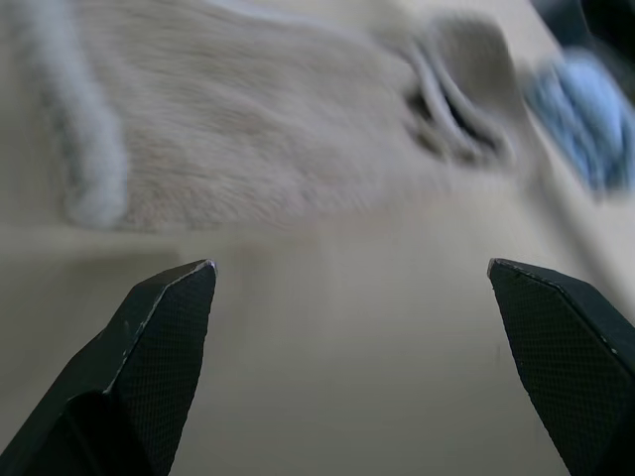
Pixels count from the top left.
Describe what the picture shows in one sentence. Two dark gripper fingers are in front of a pale surface on which a beige towel-like cloth lies with one end folded over, with a crumpled blue cloth at the upper right.
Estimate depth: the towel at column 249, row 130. The towel at column 249, row 130 is at a depth of 14.6 centimeters.
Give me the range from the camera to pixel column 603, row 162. Pixel column 603, row 162 appears at a camera distance of 39.8 centimeters.
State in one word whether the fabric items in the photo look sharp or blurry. Blurry
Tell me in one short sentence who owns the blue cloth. I can't tell who owns the blue cloth from the photo.
